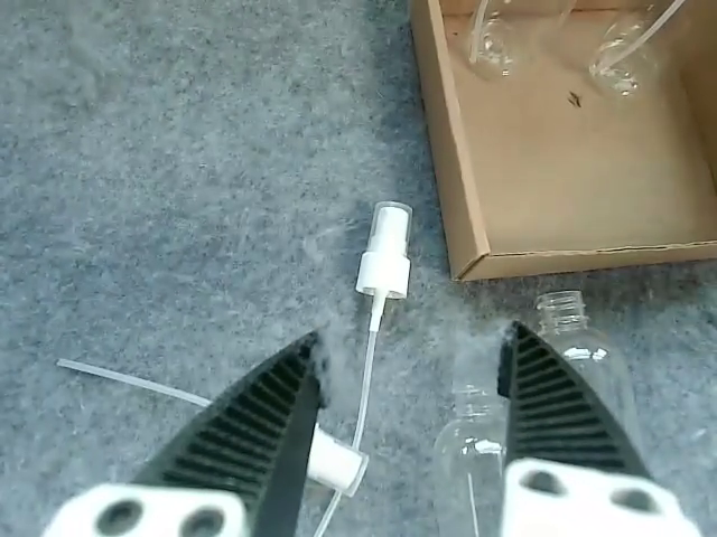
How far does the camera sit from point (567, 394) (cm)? 10.1 cm.
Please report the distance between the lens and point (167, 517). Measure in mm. 73 mm.
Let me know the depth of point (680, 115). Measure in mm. 269 mm.
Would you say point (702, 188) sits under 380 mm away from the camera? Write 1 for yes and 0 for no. 1
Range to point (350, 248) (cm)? 24.1 cm.
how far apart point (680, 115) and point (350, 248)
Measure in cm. 19.1 cm.
